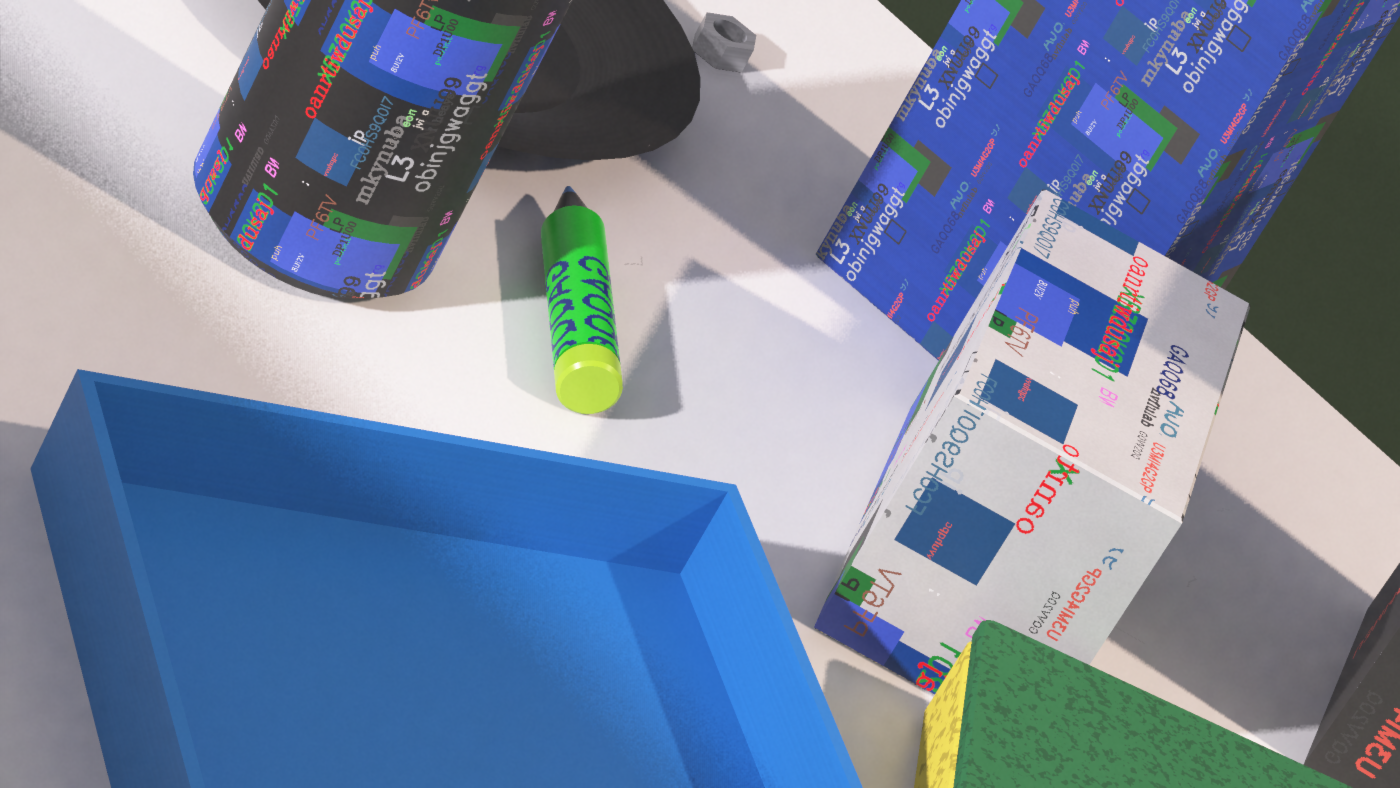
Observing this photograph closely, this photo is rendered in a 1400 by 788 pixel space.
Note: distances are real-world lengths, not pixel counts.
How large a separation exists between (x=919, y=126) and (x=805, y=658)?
0.734ft

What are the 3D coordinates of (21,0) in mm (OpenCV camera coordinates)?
(-175, -102, 1180)

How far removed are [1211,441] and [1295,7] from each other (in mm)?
163

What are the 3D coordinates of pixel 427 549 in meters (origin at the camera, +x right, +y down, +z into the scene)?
(-0.064, 0.036, 1.067)

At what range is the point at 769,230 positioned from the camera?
1.257m

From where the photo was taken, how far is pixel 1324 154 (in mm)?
3211

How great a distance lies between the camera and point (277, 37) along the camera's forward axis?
1.107m

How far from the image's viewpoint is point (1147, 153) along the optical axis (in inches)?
46.83

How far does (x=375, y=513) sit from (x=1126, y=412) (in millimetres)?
185

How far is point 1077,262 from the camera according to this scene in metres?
1.153

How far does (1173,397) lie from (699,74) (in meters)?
0.215

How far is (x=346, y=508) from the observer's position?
41.71 inches

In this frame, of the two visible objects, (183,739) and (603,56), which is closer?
(183,739)

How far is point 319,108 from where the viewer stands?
43.33 inches

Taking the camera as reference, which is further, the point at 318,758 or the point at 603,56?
the point at 603,56

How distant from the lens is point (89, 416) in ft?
3.289

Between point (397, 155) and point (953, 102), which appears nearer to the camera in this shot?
point (397, 155)
